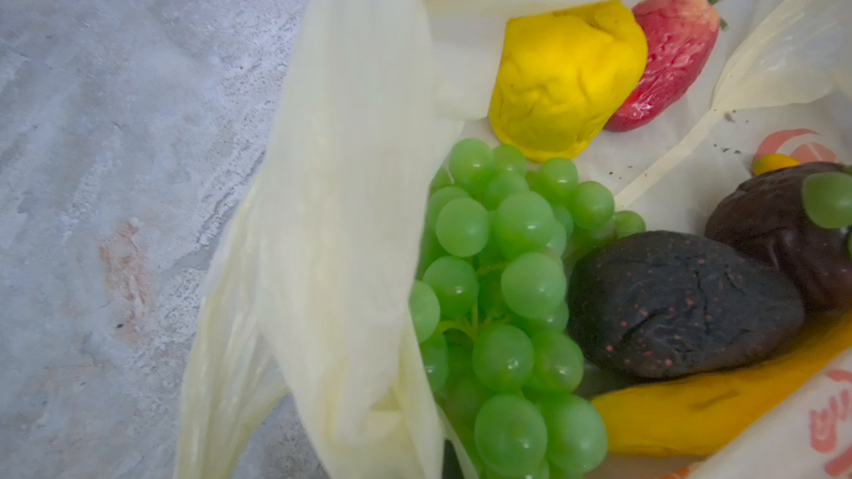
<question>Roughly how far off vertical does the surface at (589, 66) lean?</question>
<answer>76°.</answer>
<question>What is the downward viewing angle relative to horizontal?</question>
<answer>66°.</answer>
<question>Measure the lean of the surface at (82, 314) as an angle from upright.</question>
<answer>90°.</answer>
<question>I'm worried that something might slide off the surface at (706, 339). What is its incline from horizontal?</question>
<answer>13°.</answer>
